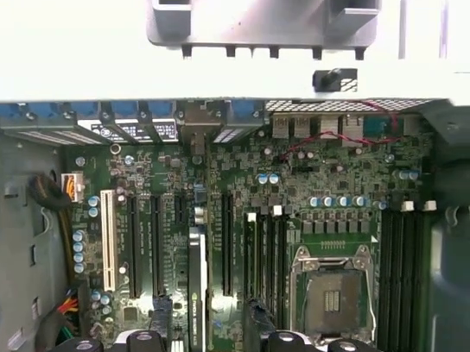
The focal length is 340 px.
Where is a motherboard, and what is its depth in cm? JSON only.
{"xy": [202, 231], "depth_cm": 23.7}
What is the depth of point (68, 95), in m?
0.143
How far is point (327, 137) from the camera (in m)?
0.268
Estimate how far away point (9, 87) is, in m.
0.141
